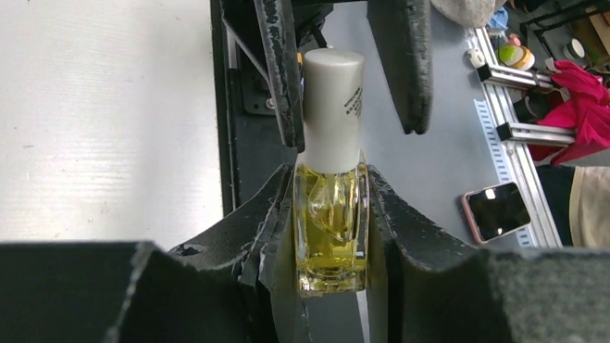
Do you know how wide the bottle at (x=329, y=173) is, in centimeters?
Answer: From the image, the width of the bottle at (x=329, y=173) is estimated at 2 cm.
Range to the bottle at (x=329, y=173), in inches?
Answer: The distance from the camera to the bottle at (x=329, y=173) is 4 in.
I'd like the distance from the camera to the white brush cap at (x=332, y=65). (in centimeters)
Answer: Looking through the camera, the white brush cap at (x=332, y=65) is about 10 cm away.
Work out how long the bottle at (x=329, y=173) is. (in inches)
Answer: Along its longest axis, the bottle at (x=329, y=173) measures 3 in.
